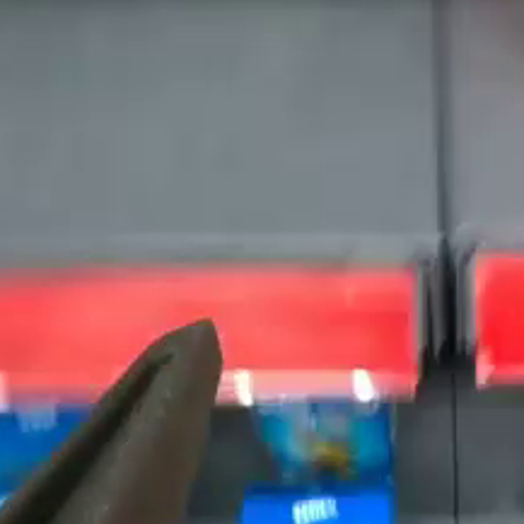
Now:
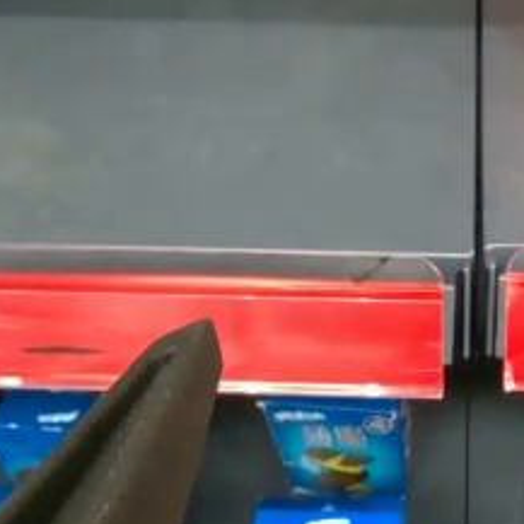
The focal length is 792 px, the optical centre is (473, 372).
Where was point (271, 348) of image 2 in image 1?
[242, 344]
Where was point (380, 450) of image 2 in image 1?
[366, 431]
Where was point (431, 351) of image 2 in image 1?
[405, 336]
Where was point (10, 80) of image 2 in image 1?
out of view
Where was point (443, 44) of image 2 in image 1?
[403, 23]
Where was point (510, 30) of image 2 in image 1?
[475, 0]
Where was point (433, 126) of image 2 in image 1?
[398, 106]
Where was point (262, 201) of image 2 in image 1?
[225, 192]
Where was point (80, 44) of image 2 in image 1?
[30, 33]
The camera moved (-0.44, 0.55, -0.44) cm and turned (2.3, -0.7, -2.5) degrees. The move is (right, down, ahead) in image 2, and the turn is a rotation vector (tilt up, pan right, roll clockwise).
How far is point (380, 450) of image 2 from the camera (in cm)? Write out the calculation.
Same point in image 1: (366, 431)
Lens distortion: small
With the camera's turn undone = (366, 431) rotated by (-2.3, 0.7, 2.5) degrees = (372, 458)
Disparity in x = 372 - 380 = -8 px, too small to triangulate
Estimated depth ≈ 56.4 cm
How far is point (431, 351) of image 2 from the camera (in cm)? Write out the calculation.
Same point in image 1: (405, 336)
Lens distortion: small
With the camera's turn undone = (405, 336) rotated by (-2.3, 0.7, 2.5) degrees = (416, 365)
Disparity in x = 416 - 431 = -15 px
Pixels from centre = 416 - 473 = -57 px
Depth = (focal length * move right - pixels from centre * move ahead) / disparity = (792 * (-0.44) - (-57) * (-0.44)) / (-15) = (-348.48 - 25.08) / (-15) = -373.56 / (-15) = 24.9 cm
